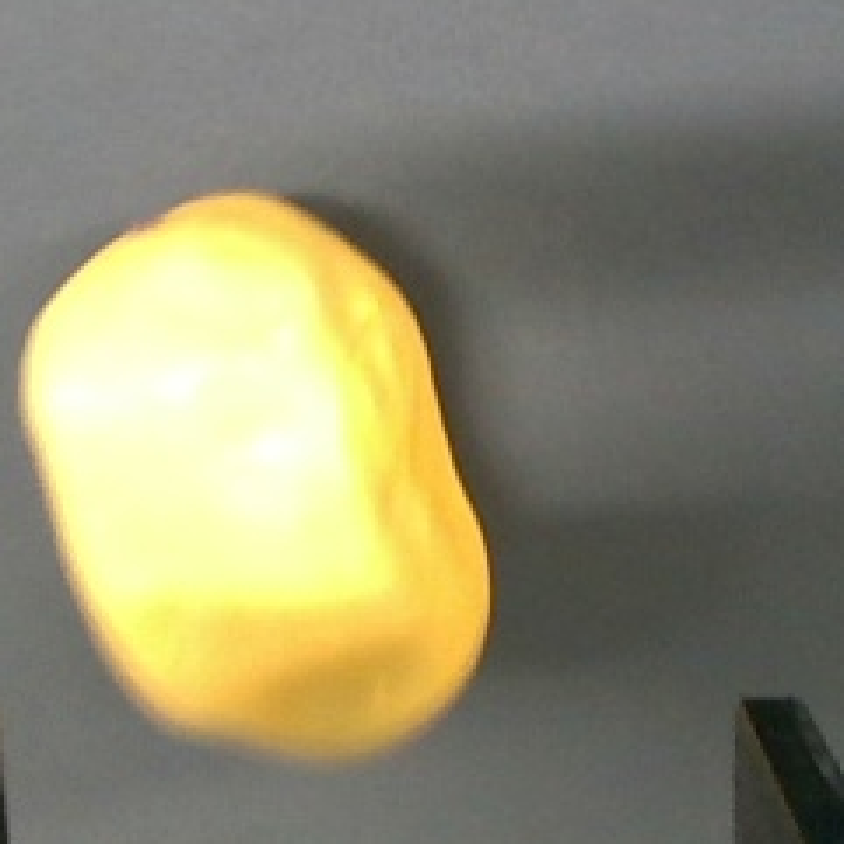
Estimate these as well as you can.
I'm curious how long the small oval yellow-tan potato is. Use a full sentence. Tip to tip, the small oval yellow-tan potato measures about 8.6 centimeters.
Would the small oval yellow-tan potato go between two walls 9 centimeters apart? Yes
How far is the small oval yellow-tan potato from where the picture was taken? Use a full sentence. The distance between the camera and the small oval yellow-tan potato comes out to 18.8 centimeters.
